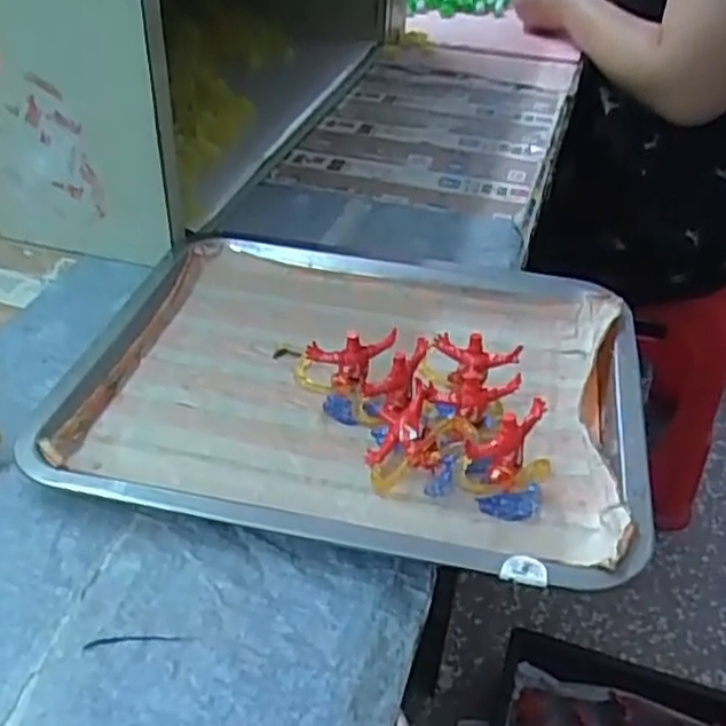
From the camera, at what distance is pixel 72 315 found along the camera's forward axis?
0.517m

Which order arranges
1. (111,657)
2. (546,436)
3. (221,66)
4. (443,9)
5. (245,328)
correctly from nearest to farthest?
(111,657), (546,436), (245,328), (221,66), (443,9)

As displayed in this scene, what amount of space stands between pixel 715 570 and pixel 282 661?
3.751 ft

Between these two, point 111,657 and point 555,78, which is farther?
point 555,78

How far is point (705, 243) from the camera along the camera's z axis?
3.350ft

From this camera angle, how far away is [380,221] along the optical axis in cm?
64.2

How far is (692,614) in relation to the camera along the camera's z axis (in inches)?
47.14

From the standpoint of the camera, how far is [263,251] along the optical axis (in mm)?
563

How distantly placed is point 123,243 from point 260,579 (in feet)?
1.021

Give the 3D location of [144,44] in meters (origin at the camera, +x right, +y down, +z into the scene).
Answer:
(-0.134, -0.195, 0.493)

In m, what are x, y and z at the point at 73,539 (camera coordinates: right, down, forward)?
(-0.137, 0.084, 0.368)

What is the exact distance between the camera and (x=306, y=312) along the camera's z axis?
534 mm

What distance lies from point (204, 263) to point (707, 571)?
105.3cm

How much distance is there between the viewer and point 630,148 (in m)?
0.990

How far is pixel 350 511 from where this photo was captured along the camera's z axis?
387 millimetres

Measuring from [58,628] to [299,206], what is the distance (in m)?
0.416

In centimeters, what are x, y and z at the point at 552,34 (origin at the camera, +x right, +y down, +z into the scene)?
(24.8, -42.9, 106.4)

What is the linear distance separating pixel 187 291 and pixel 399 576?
0.873 ft

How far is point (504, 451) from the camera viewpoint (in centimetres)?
37.5

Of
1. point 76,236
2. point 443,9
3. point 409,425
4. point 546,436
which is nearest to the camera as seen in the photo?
point 409,425

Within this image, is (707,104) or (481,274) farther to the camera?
(707,104)

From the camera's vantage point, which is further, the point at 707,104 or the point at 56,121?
the point at 707,104

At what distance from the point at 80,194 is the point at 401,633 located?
0.385 meters
